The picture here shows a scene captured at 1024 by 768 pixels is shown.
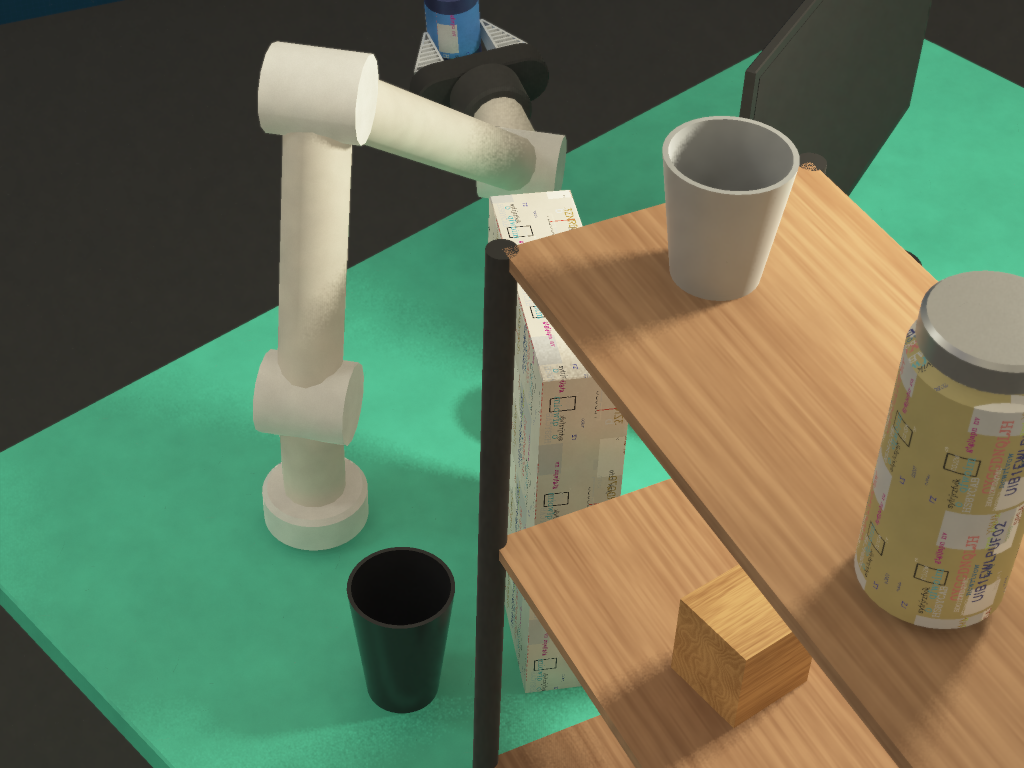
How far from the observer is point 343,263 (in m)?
1.292

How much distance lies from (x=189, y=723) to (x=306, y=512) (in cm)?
19.6

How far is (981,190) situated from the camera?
1804 mm

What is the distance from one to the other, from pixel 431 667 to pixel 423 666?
10 millimetres

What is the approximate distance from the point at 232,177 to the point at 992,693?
109.41 inches

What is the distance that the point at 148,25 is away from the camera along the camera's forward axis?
3764 millimetres

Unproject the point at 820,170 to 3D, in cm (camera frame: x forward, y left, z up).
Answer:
(101.1, -17.7, 12.2)

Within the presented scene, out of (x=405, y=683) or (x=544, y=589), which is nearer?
(x=544, y=589)

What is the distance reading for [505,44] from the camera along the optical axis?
1679 mm

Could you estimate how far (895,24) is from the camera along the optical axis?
5.211 feet

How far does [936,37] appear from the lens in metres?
3.823

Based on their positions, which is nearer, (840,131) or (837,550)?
(837,550)

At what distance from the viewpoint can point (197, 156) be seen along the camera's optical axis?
3.412m

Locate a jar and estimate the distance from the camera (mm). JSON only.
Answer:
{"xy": [951, 459], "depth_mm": 689}

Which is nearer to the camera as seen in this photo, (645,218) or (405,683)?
(645,218)

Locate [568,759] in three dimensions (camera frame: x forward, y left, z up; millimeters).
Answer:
(1257, -40, -267)

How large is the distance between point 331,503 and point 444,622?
0.203 m

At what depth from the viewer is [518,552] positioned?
109.4cm
